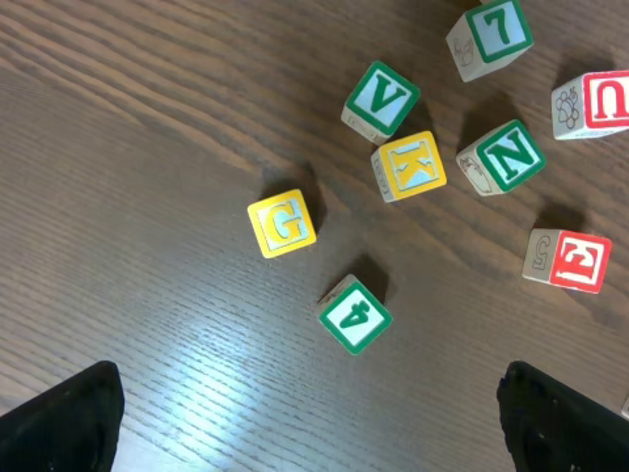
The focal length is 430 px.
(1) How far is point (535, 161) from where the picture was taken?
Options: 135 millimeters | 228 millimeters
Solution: 228 millimeters
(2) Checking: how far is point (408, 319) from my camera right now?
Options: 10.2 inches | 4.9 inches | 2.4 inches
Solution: 10.2 inches
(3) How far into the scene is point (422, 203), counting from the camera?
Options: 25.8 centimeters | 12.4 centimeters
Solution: 25.8 centimeters
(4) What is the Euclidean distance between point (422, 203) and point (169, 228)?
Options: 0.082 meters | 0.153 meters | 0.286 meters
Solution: 0.153 meters
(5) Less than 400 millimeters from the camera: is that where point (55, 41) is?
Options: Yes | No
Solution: Yes
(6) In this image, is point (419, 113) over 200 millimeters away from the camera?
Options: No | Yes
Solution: Yes
